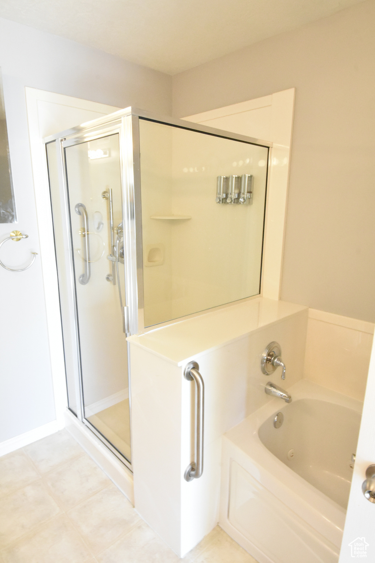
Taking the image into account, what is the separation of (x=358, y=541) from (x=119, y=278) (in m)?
1.27

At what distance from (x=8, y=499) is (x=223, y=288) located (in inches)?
63.7

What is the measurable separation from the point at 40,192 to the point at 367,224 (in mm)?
1780

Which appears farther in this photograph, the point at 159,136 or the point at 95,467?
the point at 95,467

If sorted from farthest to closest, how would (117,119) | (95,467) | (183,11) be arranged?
(95,467) → (183,11) → (117,119)

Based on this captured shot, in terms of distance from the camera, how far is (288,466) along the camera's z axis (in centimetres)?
170

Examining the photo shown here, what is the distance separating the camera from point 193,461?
130 centimetres

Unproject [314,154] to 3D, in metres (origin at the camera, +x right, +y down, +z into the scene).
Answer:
(0.68, -0.68, 1.68)

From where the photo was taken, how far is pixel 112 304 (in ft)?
5.64

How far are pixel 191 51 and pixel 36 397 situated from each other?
93.3 inches

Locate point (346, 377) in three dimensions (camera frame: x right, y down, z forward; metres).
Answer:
(0.88, 0.53, 1.74)

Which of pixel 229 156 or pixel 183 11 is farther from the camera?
pixel 229 156

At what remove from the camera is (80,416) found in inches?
80.1

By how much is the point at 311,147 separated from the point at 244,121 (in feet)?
1.61

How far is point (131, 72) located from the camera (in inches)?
83.2

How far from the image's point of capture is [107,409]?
1.90 metres

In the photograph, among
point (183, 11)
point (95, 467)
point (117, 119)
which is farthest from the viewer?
point (95, 467)

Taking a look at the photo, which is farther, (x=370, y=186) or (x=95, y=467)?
(x=95, y=467)

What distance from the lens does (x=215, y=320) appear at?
1615mm

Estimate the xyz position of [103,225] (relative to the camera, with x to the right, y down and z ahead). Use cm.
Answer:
(-44, -29, 166)

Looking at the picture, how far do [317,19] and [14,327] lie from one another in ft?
7.50

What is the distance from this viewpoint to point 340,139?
5.17 feet

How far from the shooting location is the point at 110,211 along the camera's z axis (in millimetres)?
1569
